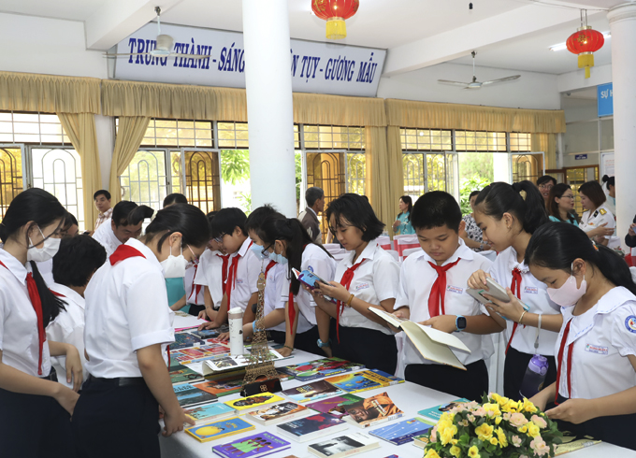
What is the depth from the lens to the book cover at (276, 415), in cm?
195.9
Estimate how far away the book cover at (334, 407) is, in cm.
203.3
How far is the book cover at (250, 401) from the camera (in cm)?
211.5
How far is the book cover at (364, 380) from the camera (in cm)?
229.5
